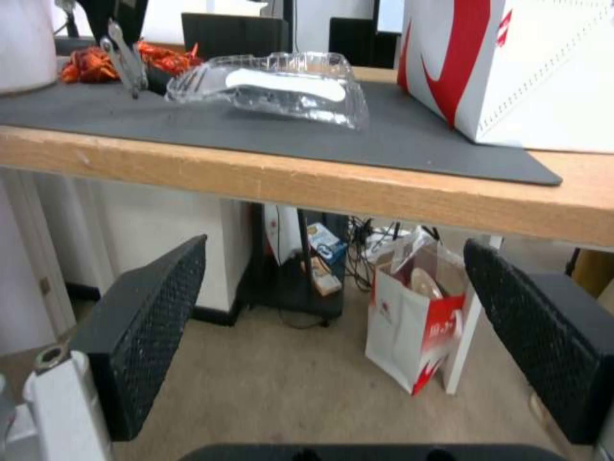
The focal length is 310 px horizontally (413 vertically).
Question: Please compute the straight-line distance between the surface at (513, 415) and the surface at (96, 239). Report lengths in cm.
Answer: ~150.9cm

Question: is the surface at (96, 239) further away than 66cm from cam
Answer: yes

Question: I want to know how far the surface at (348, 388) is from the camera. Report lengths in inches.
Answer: I'd estimate 42.8in.

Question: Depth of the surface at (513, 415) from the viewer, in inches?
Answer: Close to 40.4in.

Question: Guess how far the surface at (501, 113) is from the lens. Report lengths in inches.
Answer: 11.5in, roughly.

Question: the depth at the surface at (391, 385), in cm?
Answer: Around 109.5cm.

